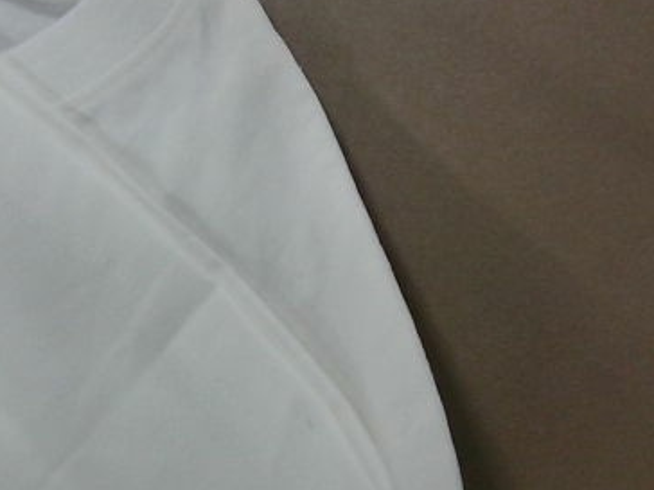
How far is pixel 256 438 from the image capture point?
19.5cm

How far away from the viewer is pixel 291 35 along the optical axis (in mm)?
204

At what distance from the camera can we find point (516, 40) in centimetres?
18.9

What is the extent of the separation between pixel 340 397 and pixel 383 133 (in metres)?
0.062

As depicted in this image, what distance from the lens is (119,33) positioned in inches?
8.35

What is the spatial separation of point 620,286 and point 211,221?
9.6 cm

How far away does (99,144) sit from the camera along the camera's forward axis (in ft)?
0.696

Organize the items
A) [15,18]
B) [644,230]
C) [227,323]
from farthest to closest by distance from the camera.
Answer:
[15,18] → [227,323] → [644,230]

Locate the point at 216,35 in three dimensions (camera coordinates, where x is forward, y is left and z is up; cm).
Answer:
(20.4, 2.7, 5.2)

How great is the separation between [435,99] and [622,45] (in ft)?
0.142

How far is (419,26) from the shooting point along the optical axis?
196 millimetres

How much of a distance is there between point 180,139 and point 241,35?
0.098 feet

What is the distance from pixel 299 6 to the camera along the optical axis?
0.204 m

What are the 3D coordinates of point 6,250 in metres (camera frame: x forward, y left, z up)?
(0.218, 0.083, -0.001)

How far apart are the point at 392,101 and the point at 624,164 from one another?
0.055 meters

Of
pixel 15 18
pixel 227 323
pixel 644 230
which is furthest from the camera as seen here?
pixel 15 18

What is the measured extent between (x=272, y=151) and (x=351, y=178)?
0.021 m

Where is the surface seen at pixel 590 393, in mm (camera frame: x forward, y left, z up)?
(180, -57, -32)

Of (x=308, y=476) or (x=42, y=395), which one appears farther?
(x=42, y=395)

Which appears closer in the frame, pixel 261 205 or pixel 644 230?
pixel 644 230

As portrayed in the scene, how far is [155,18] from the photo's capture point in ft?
0.687

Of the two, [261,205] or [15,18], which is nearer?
[261,205]

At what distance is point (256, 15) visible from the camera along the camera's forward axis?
0.202m
